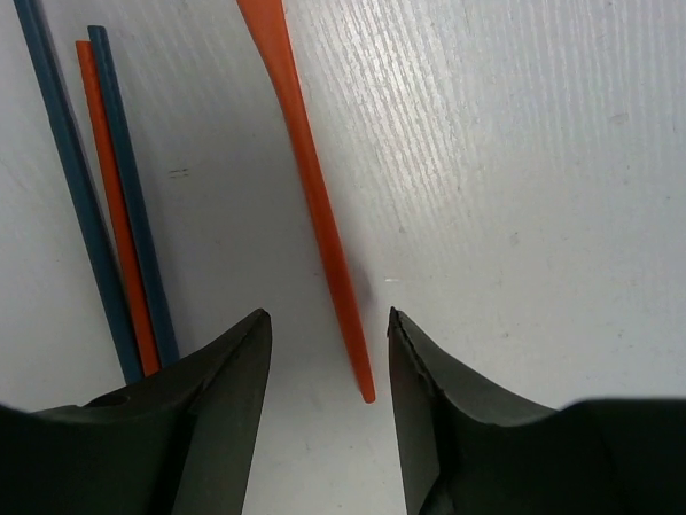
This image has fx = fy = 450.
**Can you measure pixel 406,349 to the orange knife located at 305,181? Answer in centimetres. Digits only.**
7.0

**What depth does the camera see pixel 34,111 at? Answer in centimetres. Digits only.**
13.6

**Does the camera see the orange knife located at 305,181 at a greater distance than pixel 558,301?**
No

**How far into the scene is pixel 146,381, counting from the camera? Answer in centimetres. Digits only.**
8.6

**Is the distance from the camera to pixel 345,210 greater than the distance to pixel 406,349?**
Yes

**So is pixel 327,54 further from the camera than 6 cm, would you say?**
Yes

